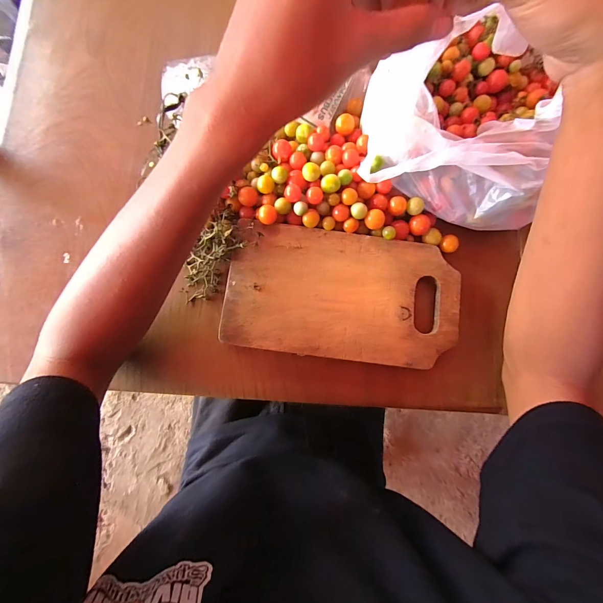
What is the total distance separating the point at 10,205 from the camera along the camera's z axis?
330mm

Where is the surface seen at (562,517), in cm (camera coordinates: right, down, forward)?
(16.5, 13.7, 18.9)

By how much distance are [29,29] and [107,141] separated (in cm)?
17.5

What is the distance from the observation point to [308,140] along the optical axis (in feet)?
1.05

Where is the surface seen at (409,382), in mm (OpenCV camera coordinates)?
(114, 86, 318)

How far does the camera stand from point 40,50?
1.153 feet

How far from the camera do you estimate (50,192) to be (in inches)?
13.05

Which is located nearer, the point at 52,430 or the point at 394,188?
the point at 52,430

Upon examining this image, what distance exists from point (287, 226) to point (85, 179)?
232mm

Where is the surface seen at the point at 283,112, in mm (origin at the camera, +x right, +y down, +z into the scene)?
(-9, -99, 157)

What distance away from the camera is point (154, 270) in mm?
210

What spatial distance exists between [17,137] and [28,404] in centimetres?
32.8

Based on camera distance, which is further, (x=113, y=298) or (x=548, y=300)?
(x=548, y=300)

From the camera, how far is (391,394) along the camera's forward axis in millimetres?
320

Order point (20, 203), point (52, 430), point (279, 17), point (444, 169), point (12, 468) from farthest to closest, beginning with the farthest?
point (20, 203) > point (444, 169) > point (52, 430) > point (12, 468) > point (279, 17)

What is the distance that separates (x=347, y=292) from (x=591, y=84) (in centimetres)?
21.8

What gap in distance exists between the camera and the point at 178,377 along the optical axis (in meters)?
0.31

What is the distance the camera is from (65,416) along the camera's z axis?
202 millimetres

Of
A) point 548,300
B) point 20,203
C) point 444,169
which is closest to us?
point 548,300

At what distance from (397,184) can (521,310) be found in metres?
0.17

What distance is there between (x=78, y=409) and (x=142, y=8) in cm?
47.6

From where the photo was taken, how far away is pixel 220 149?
0.16 meters
